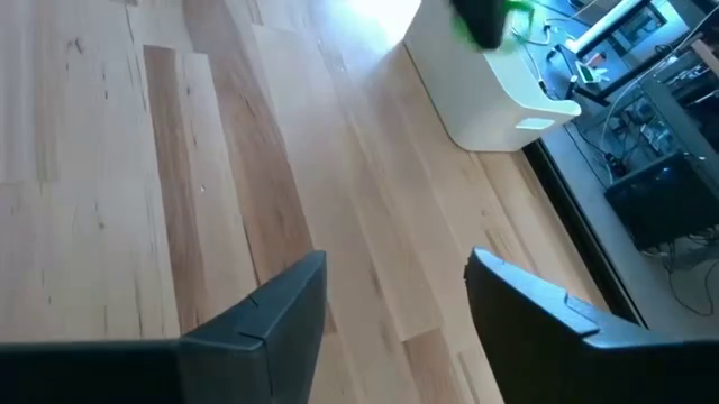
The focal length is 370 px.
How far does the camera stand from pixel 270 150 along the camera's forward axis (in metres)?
0.271

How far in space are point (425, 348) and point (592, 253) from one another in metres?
0.262

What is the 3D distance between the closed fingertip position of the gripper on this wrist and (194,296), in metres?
0.143

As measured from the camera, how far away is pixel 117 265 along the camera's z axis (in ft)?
0.619

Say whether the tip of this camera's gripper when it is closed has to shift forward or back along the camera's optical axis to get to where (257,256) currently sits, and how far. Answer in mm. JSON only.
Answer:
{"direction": "forward", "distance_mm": 119}

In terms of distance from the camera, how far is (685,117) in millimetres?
2411

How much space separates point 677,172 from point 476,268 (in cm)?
288.8

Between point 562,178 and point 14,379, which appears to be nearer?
point 14,379

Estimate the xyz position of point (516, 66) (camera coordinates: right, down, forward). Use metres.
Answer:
(0.189, -0.172, 0.457)

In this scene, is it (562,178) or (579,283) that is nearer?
(579,283)

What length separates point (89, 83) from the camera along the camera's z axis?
22.8cm

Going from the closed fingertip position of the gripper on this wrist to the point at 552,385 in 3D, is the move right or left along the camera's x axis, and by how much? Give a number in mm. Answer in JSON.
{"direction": "right", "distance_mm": 23}

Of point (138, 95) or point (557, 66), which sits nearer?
point (138, 95)

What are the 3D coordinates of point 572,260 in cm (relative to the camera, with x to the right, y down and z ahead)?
(22.6, 6.4, 39.7)

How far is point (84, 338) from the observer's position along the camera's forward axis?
16.8 cm

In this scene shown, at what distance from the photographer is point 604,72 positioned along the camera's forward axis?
3257mm

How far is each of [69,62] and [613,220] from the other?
2.874 m

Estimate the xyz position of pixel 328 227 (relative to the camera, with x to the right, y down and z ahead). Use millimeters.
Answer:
(-27, 18, 265)

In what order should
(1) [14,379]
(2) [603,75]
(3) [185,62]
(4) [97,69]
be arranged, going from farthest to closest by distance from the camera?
(2) [603,75] > (3) [185,62] > (4) [97,69] > (1) [14,379]

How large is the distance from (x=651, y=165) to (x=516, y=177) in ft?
8.500

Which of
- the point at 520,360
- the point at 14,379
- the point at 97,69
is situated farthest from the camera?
the point at 97,69

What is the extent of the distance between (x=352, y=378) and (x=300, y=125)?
194mm

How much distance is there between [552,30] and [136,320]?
4389 millimetres

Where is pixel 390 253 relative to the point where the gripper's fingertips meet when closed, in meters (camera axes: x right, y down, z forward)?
(0.008, 0.020, 0.172)

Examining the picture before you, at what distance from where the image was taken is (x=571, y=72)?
327.5cm

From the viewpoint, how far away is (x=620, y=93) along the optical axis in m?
2.979

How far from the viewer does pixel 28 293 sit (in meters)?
0.166
